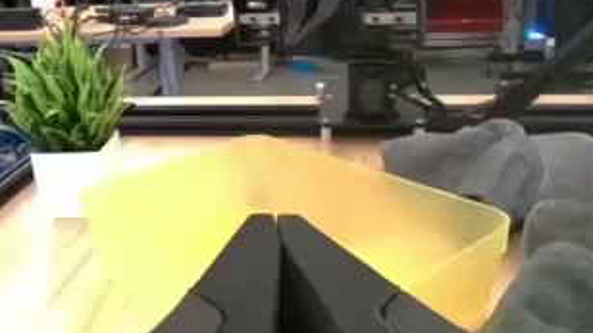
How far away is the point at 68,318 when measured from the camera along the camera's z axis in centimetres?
41.6

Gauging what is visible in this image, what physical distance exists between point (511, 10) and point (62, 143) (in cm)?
379.9

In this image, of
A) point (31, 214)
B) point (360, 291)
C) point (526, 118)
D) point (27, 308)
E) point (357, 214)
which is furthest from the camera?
point (526, 118)

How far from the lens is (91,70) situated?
0.537m

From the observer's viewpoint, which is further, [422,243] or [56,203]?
[56,203]

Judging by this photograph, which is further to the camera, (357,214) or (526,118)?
(526,118)

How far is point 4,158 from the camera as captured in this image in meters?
2.771

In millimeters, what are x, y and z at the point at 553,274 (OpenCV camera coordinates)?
(146, 61, 380)

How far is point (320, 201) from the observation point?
0.524 m

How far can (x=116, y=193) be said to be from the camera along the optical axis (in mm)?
483

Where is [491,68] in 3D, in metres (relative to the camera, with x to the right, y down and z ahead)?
(1.171, -0.602, 3.930)

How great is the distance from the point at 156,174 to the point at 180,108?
1.194ft

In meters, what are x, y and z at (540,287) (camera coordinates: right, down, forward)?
(0.134, 0.067, 0.369)

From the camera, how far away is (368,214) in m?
0.492

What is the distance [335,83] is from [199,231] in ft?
1.009

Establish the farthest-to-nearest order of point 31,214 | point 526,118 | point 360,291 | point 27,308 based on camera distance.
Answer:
point 526,118 → point 31,214 → point 27,308 → point 360,291

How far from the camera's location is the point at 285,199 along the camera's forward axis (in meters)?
0.552

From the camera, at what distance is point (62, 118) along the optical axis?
1.711 feet

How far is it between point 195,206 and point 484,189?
240 millimetres

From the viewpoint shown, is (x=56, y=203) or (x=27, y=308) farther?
(x=56, y=203)

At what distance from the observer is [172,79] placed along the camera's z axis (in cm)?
236.0

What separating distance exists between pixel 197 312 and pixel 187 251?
44.8 cm

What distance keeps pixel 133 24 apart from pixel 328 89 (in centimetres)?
160.3
